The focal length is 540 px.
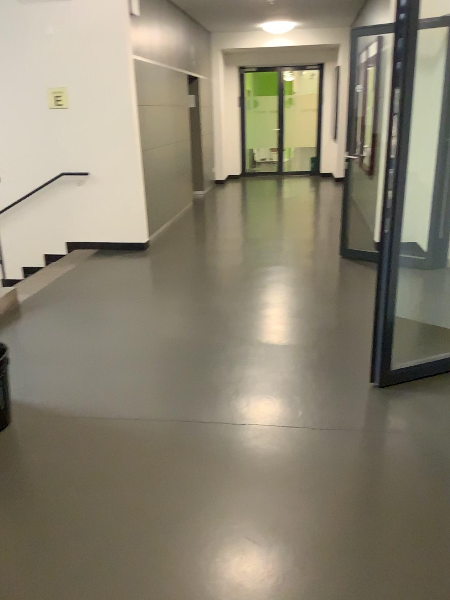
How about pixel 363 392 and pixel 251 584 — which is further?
pixel 363 392

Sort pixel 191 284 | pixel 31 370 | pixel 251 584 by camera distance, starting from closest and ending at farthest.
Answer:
1. pixel 251 584
2. pixel 31 370
3. pixel 191 284

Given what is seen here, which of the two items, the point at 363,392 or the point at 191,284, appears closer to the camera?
the point at 363,392

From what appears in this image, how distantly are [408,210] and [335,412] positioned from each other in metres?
1.52

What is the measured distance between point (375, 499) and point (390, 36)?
6.77ft

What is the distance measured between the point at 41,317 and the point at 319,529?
298 centimetres

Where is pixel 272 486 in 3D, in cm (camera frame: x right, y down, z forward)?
(20, 79, 228)

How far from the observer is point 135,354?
11.7ft

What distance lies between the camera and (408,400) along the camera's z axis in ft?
9.51

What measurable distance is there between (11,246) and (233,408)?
2938 millimetres

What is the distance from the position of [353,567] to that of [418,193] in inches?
95.4

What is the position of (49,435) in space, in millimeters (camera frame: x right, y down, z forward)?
(-871, 674, 2676)

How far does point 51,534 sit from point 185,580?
0.57 metres

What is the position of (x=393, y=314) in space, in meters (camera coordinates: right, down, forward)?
(1.18, 0.10, 3.75)

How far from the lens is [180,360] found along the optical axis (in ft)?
11.3

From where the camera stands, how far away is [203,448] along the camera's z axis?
255 cm

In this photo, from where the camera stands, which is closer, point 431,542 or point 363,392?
point 431,542

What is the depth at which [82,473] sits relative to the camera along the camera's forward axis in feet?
7.84

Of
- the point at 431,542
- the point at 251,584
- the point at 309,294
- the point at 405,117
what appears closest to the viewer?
the point at 251,584

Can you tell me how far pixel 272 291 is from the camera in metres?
4.69

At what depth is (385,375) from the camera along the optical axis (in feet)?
9.94

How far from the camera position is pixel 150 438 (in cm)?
263

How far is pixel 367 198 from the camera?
4115mm
